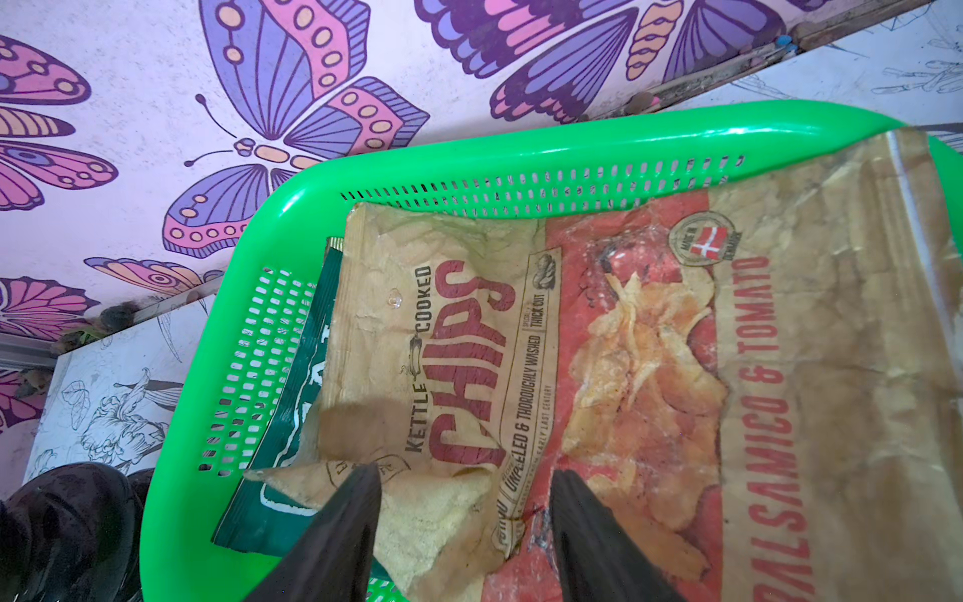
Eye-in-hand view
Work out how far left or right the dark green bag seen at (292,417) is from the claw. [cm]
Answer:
12.1 cm left.
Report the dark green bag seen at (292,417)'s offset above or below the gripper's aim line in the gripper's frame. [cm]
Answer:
8.9 cm down.
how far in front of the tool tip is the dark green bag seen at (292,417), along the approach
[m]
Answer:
~0.111 m.
